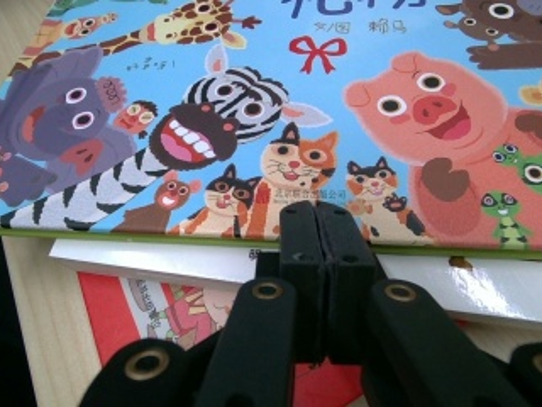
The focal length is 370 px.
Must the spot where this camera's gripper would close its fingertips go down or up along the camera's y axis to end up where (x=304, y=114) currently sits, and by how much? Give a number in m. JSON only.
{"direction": "up", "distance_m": 0.036}

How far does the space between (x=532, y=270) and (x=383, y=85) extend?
72 millimetres

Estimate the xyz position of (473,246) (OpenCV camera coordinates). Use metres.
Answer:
(0.050, 0.011, 0.090)

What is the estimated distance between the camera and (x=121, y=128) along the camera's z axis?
135 mm

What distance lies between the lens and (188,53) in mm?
159

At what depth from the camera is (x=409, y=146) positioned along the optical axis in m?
0.106

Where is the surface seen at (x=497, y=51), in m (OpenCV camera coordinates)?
(0.080, -0.053, 0.128)

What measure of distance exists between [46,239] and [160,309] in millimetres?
65

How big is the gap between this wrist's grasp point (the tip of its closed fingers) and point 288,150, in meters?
0.023

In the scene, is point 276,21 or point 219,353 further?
point 276,21

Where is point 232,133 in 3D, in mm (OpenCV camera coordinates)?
(-13, -23, 123)

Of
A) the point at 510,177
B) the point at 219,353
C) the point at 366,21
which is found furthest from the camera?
the point at 366,21

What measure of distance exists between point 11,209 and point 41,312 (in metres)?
0.048

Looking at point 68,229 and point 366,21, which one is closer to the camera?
point 68,229

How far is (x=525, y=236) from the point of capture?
8.9 centimetres

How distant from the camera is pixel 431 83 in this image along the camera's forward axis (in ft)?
0.401

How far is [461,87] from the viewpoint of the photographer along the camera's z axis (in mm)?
119

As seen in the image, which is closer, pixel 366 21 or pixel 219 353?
pixel 219 353

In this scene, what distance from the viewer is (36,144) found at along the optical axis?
0.138 meters

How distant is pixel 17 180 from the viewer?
0.126 metres

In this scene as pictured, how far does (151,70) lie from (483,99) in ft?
0.416

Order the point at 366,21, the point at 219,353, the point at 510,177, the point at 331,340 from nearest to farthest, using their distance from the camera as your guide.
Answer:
the point at 219,353
the point at 331,340
the point at 510,177
the point at 366,21

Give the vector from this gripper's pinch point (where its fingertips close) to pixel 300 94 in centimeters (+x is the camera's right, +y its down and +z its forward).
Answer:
(0.0, -4.5, 1.8)

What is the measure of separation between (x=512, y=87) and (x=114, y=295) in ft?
0.512

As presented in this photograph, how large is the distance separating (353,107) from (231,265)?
6.5 cm

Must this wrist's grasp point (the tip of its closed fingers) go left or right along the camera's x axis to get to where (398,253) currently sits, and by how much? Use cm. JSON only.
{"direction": "right", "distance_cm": 2.3}

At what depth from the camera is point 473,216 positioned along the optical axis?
0.305 ft
